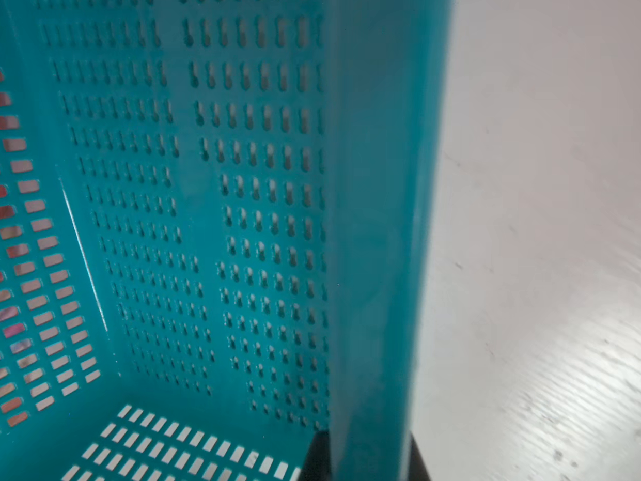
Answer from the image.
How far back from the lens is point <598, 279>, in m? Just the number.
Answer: 0.122
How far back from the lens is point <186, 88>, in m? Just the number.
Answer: 0.155
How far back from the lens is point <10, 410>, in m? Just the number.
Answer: 0.202
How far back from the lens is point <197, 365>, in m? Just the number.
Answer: 0.208
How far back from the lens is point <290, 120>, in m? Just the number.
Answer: 0.140
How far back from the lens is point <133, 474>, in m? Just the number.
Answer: 0.193
